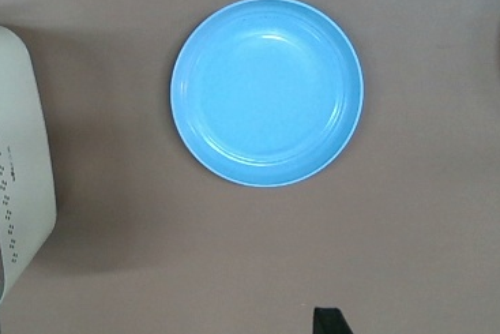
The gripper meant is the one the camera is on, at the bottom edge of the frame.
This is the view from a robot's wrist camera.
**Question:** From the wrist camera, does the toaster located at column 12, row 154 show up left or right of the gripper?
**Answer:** left

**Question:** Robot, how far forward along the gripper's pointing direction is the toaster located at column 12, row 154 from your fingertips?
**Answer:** around 0.305 metres

